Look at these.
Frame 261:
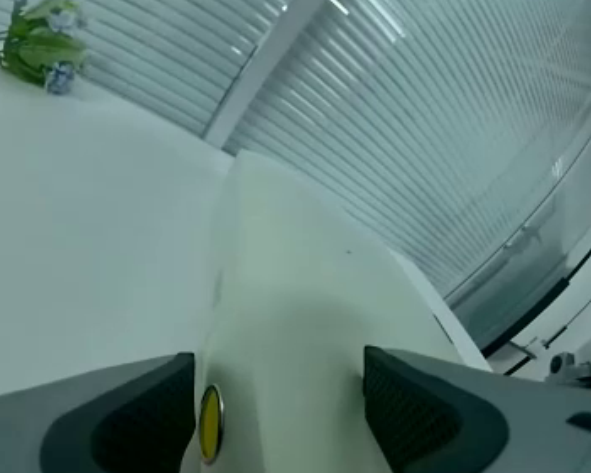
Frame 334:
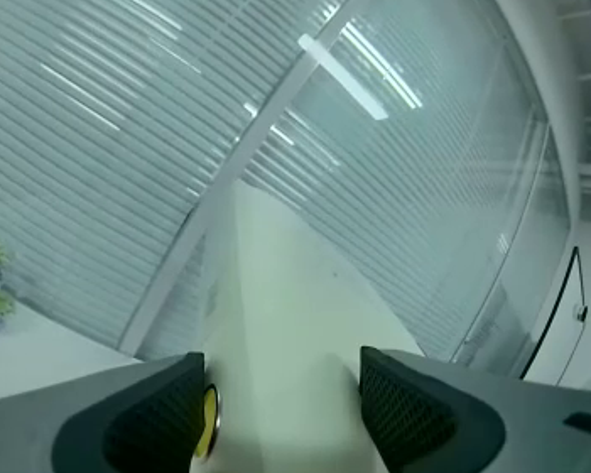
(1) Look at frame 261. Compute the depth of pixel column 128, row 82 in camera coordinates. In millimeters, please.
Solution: 435 mm
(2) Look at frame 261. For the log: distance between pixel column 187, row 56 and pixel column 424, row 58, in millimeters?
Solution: 608 mm
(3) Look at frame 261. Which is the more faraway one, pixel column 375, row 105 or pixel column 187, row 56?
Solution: Pixel column 375, row 105
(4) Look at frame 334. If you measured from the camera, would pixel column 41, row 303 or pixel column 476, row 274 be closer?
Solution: Pixel column 41, row 303
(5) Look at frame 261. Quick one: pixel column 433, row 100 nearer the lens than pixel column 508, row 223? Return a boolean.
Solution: True
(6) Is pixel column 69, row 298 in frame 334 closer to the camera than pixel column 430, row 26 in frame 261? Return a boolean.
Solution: True
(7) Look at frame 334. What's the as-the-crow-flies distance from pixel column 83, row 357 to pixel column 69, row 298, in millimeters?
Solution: 117 mm
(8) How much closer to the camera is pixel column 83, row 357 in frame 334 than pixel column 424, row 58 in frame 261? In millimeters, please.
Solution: 236 mm
